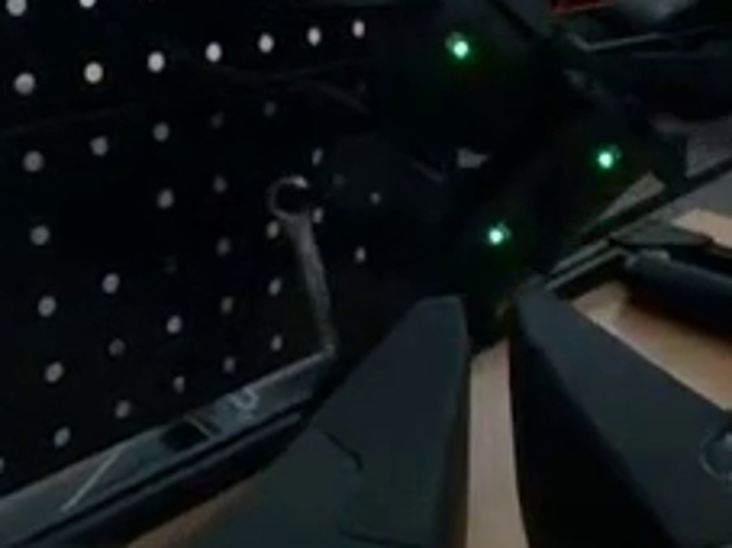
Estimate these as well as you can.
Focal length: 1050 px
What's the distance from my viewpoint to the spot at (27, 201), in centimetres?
About 43.7 centimetres.
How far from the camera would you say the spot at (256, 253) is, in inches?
About 21.2 inches.
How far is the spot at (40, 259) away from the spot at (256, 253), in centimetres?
About 12.1 centimetres.
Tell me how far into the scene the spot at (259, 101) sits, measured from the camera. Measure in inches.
About 20.1 inches.
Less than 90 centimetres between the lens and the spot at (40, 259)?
Yes.
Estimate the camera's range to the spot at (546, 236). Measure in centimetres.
About 45.9 centimetres.
